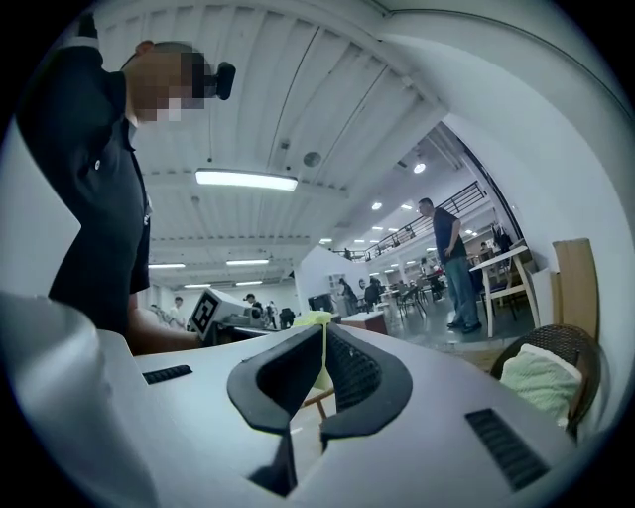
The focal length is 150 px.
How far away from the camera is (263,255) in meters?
4.28

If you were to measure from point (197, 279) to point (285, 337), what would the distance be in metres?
5.98

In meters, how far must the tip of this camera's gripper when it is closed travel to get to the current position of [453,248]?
2.00

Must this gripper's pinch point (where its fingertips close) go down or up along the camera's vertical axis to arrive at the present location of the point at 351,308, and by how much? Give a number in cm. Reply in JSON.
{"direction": "down", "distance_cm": 175.4}

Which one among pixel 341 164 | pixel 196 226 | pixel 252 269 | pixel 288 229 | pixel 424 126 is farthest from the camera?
pixel 252 269

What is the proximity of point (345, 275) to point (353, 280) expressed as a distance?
329 millimetres

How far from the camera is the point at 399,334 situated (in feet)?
7.24

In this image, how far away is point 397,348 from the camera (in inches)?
2.69

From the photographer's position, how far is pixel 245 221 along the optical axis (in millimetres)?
2779

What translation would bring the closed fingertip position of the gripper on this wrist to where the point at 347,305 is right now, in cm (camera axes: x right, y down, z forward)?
(75.0, 167.3, 454.0)

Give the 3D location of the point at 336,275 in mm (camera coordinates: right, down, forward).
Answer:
(405, 790, 4931)

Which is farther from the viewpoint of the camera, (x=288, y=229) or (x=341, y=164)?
(x=288, y=229)

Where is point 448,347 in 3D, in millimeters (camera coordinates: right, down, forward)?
(1372, 1064, 1196)

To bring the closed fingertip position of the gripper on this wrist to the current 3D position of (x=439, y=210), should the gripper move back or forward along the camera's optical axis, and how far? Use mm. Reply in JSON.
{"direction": "forward", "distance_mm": 1442}

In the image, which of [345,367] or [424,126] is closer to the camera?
[345,367]

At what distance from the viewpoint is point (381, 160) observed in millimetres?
1876

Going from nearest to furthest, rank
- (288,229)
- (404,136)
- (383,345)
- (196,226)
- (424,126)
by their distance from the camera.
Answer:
(383,345) → (424,126) → (404,136) → (196,226) → (288,229)

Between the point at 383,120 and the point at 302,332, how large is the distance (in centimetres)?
224.8

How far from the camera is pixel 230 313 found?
0.24m

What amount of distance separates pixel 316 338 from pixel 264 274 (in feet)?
17.27

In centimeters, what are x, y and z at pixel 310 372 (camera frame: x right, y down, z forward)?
(-1.0, 8.1, 8.4)

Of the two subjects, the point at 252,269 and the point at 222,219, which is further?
the point at 252,269

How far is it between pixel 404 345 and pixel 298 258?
4632 mm

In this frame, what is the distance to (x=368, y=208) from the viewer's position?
4.68 metres

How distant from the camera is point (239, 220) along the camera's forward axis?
2687 mm

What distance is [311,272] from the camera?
15.762 ft

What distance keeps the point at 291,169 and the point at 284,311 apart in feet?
14.55
